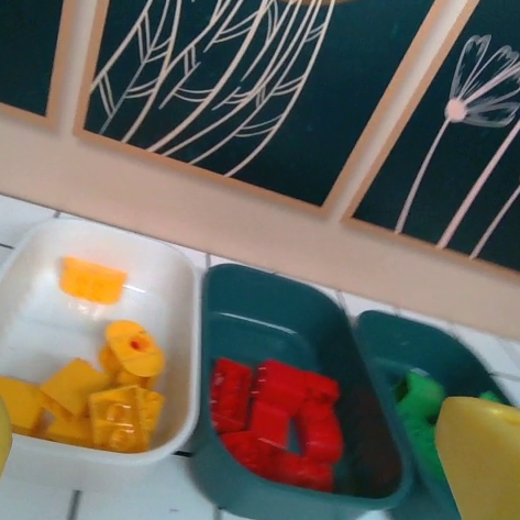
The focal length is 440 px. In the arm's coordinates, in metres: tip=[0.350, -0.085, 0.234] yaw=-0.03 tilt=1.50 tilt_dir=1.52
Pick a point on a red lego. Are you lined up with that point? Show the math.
Red lego: at (230, 391)
Spot straight below the gripper: below the image
Offset right in the image ≈ 0.079 m
Offset up in the image ≈ 0.200 m
Image right, in the arm's axes = (cos(yaw), sin(yaw)) = (cos(-0.03), sin(-0.03)) = (1.000, -0.030)
Image up, in the arm's axes = (-sin(yaw), cos(yaw)) = (0.030, 1.000)
Move = offset right * image right + offset up * image up = 0.079 * (1.000, -0.030) + 0.200 * (0.030, 1.000) = (0.085, 0.198) m
Goal = tip + move = (0.350, -0.085) + (0.085, 0.198) = (0.435, 0.113) m
Distance to move = sqrt(0.085^2 + 0.198^2) = 0.215 m
Lined up (within 0.02 m)? 0.215 >= 0.02, so no
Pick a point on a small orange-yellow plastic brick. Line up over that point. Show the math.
Small orange-yellow plastic brick: at (98, 284)
Spot straight below the gripper: below the image
Offset right in the image ≈ -0.059 m
Offset up in the image ≈ 0.290 m
Image right, in the arm's axes = (cos(yaw), sin(yaw)) = (cos(-0.03), sin(-0.03)) = (1.000, -0.030)
Image up, in the arm's axes = (-sin(yaw), cos(yaw)) = (0.030, 1.000)
Move = offset right * image right + offset up * image up = -0.059 * (1.000, -0.030) + 0.290 * (0.030, 1.000) = (-0.050, 0.292) m
Goal = tip + move = (0.350, -0.085) + (-0.050, 0.292) = (0.300, 0.207) m
Distance to move = sqrt((-0.050)^2 + 0.292^2) = 0.296 m
Already lined up (within 0.02 m)? 0.296 >= 0.02, so no
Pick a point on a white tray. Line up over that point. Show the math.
White tray: at (24, 329)
Spot straight below the gripper: below the image
Offset right in the image ≈ -0.104 m
Offset up in the image ≈ 0.230 m
Image right, in the arm's axes = (cos(yaw), sin(yaw)) = (cos(-0.03), sin(-0.03)) = (1.000, -0.030)
Image up, in the arm's axes = (-sin(yaw), cos(yaw)) = (0.030, 1.000)
Move = offset right * image right + offset up * image up = -0.104 * (1.000, -0.030) + 0.230 * (0.030, 1.000) = (-0.097, 0.233) m
Goal = tip + move = (0.350, -0.085) + (-0.097, 0.233) = (0.253, 0.148) m
Distance to move = sqrt((-0.097)^2 + 0.233^2) = 0.252 m
Already lined up (within 0.02 m)? 0.252 >= 0.02, so no
